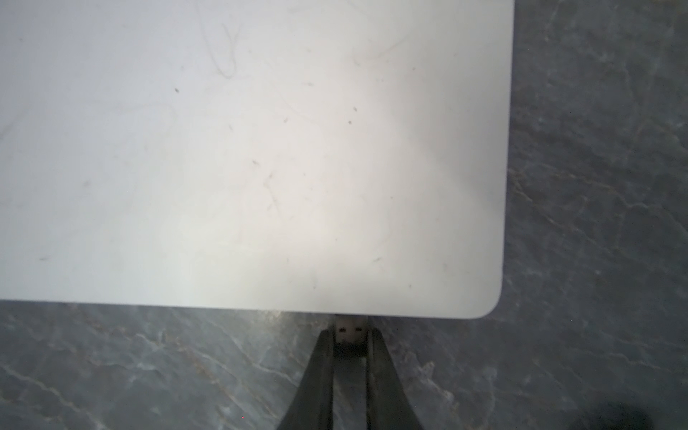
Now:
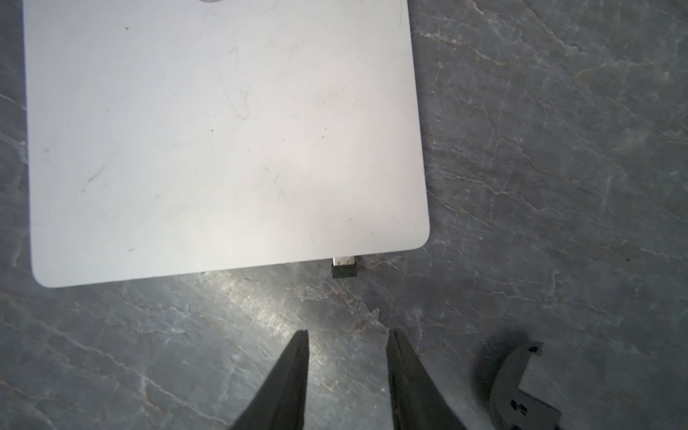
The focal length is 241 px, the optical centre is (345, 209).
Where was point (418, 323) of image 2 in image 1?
[490, 387]
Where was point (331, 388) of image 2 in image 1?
out of view
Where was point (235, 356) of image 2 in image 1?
[226, 409]
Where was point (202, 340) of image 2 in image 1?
[180, 384]
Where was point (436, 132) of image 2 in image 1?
[546, 104]
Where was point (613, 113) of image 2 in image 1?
out of view
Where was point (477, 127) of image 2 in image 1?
[611, 100]
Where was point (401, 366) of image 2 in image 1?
on the gripper
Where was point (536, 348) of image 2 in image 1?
out of view
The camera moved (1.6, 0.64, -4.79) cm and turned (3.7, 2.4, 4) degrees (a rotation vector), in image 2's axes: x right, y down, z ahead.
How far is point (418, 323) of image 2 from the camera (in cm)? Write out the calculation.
Same point in image 1: (490, 387)
Lens distortion: small, but non-square pixels can throw off triangulation
Estimated depth ≈ 14.4 cm
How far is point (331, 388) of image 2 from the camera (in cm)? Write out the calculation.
Same point in image 1: out of view, so can't triangulate
Estimated depth ≈ 14.1 cm
